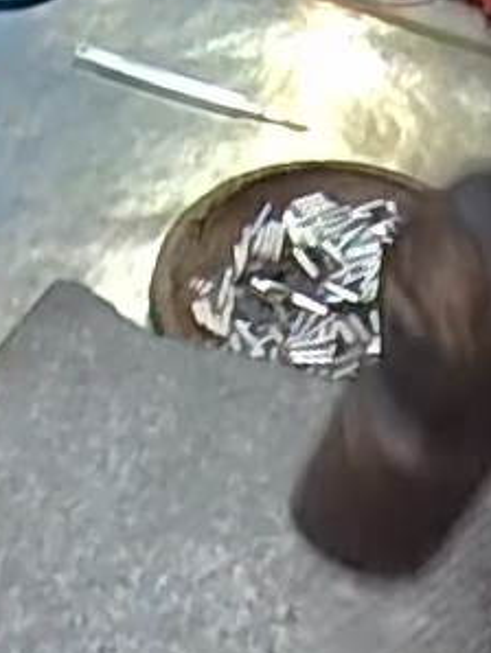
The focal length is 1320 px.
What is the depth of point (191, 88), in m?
0.49
